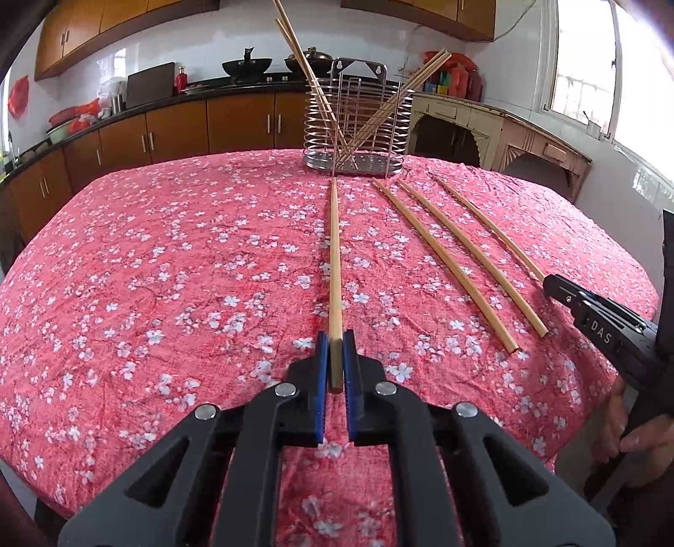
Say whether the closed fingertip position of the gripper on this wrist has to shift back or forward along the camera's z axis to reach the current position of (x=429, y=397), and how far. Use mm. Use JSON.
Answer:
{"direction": "back", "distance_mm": 19}

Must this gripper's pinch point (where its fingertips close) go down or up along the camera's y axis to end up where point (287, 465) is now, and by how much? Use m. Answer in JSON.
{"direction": "down", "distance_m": 0.043}

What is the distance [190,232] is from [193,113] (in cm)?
132.2

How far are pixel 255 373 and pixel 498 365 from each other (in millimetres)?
136

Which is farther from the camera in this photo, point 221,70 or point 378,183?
point 221,70

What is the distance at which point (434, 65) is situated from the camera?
267mm

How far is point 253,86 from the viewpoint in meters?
1.03

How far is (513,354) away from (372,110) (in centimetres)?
32.0

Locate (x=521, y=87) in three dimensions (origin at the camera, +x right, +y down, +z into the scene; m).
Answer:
(1.251, -1.256, 1.061)

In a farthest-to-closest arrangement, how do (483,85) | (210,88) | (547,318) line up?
(483,85) > (210,88) > (547,318)

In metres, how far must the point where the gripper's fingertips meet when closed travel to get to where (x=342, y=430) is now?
0.05

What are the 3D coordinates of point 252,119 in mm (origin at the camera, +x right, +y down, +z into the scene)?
(-442, -819, 1154)

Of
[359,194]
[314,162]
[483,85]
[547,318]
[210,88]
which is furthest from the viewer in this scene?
[483,85]

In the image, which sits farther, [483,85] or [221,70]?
[483,85]

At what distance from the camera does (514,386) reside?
0.376ft

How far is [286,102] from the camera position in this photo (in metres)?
1.13

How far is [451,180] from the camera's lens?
38.0 cm

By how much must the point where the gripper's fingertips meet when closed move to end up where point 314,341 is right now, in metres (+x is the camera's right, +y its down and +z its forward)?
(-0.011, 0.001, 0.002)

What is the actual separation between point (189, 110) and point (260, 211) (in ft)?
4.35

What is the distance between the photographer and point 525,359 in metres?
0.13

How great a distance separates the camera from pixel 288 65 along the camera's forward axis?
1182 millimetres

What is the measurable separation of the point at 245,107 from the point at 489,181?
1.24 m

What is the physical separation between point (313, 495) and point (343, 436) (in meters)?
0.03

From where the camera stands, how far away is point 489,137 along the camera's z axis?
72.1 cm

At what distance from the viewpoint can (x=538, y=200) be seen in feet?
1.39

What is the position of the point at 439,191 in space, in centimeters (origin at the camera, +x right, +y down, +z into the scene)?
(14.3, -11.4, 32.8)

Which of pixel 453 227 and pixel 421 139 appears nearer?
pixel 453 227
